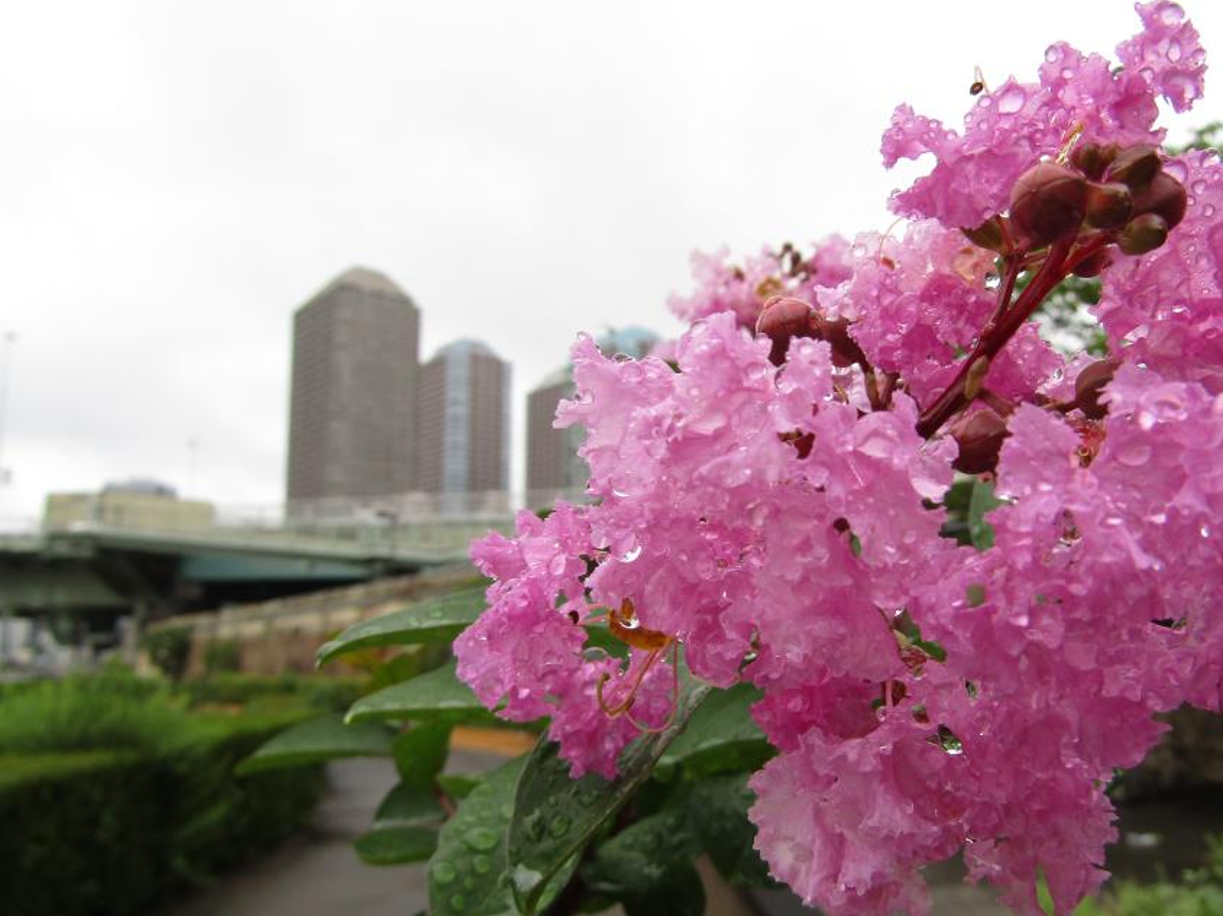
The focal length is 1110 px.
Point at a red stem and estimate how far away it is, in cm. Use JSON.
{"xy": [1008, 320], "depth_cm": 18.7}
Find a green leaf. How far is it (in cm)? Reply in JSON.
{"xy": [579, 802], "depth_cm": 19.1}
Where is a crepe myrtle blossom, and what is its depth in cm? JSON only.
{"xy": [870, 460], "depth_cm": 15.6}
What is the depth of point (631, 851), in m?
0.281
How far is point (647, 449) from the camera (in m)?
0.163
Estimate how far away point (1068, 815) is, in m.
0.176
